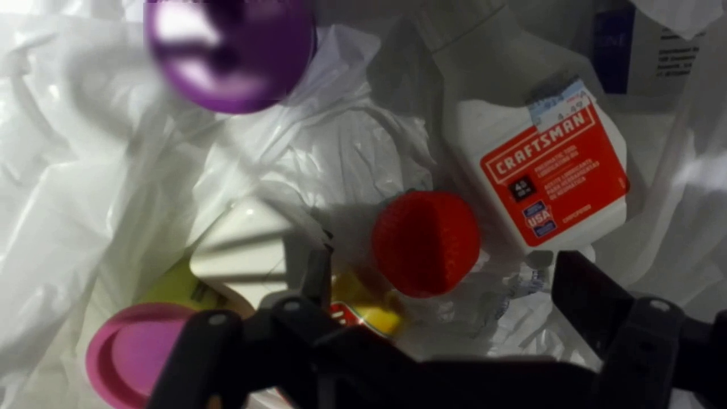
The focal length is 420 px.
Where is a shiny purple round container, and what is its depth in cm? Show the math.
Location: (238, 62)
Endpoints: (153, 57), (313, 57)
Size in pixels = 313 - 153 = 160 px
Physical size ~ 4.4 cm
Depth = focal length * physical size / size in pixels = 420 * 4.4 / 160 = 11.6 cm
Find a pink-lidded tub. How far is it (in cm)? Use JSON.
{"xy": [145, 351], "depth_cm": 15.2}
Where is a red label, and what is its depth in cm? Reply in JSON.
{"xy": [554, 175], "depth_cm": 15.8}
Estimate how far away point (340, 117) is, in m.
0.175
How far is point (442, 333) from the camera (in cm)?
21.1
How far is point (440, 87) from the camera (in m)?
0.167
